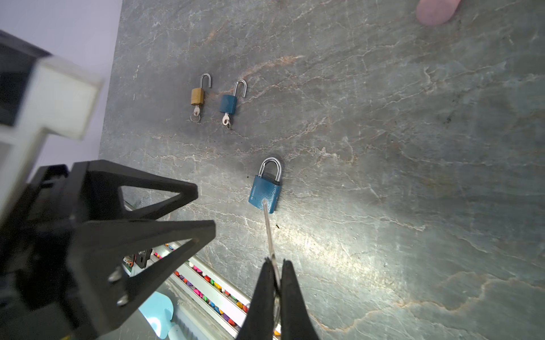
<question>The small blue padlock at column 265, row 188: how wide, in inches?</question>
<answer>About 1.4 in</answer>
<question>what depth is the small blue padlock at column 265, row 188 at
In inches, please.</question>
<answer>About 9.2 in</answer>
